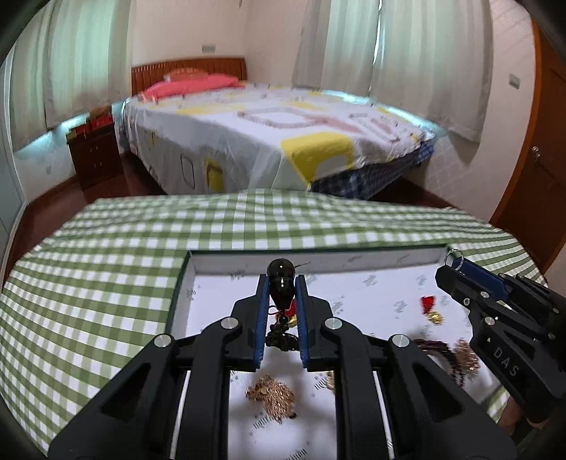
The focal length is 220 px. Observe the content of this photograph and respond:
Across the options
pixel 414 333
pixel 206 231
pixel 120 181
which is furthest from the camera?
pixel 120 181

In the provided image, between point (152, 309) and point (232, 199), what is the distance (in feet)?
0.69

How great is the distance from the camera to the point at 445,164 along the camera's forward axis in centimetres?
120.5

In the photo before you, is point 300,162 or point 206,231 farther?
point 300,162

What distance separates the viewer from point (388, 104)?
126.8 centimetres

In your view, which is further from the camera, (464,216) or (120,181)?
(120,181)

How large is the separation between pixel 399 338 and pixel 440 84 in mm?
1622

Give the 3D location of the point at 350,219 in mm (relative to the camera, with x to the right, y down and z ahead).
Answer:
(102, -13, 318)

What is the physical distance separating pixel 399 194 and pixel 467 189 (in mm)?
569

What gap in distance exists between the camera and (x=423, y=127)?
1163mm

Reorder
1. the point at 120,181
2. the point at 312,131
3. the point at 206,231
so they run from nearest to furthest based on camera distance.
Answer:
the point at 206,231 → the point at 312,131 → the point at 120,181

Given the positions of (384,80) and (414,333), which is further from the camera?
(384,80)

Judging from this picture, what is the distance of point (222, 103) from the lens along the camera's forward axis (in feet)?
2.56

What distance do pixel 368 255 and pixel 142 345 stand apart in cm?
25.3

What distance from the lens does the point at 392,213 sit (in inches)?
14.85

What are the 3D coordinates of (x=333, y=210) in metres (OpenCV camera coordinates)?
(0.085, -0.030, 0.357)

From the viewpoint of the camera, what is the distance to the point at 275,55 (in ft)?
5.83

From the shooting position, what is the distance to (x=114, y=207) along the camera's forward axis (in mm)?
342

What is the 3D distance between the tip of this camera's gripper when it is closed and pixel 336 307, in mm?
100

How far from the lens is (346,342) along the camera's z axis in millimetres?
66

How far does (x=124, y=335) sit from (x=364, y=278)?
265 mm

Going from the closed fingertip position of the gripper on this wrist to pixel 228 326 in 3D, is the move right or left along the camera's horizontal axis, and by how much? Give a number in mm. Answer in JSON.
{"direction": "left", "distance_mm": 20}

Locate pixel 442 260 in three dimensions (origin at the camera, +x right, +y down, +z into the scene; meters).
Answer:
(0.226, 0.045, 0.246)

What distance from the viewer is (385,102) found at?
50.21 inches

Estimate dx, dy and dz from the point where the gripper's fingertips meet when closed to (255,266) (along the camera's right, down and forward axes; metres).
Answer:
(-0.028, 0.005, 0.092)

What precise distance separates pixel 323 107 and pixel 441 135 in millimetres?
995

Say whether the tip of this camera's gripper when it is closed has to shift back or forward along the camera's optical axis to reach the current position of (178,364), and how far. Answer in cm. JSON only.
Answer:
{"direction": "back", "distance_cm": 6.9}
